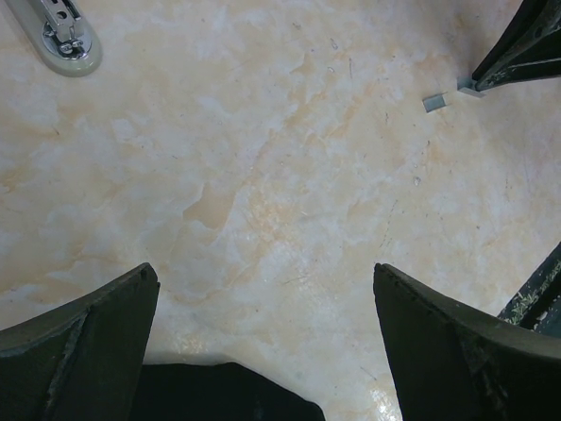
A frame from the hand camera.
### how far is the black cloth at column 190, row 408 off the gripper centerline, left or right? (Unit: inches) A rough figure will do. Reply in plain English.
2 in to the left, roughly.

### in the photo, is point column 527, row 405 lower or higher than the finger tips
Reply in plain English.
In the photo, point column 527, row 405 appears lower than the finger tips.

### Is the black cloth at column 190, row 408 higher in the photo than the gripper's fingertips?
No.

